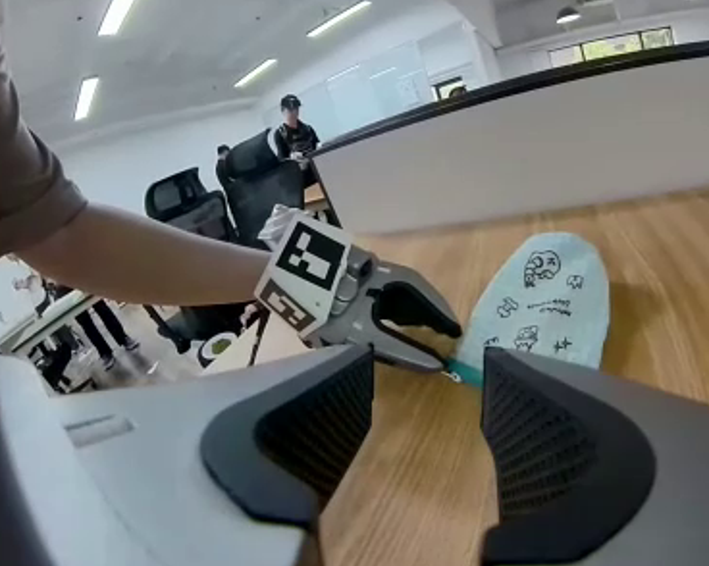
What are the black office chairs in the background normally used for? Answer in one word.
Sitting
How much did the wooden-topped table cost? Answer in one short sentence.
I can't tell what the table cost from this photo.
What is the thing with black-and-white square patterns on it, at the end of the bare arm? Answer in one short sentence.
It's a gripper with black-and-white square markers attached to it.
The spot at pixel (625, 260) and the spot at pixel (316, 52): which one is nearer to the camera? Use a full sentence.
Comparing how far the spot at pixel (625, 260) and the spot at pixel (316, 52) are from the camera, the nearer is the spot at pixel (625, 260).
